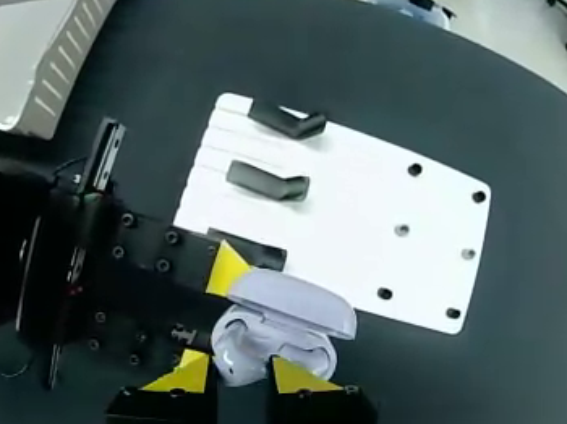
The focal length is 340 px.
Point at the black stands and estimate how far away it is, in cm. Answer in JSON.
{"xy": [268, 178], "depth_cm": 27.8}
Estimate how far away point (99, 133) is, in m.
0.133
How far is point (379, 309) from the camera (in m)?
0.289
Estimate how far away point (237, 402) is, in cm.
29.6
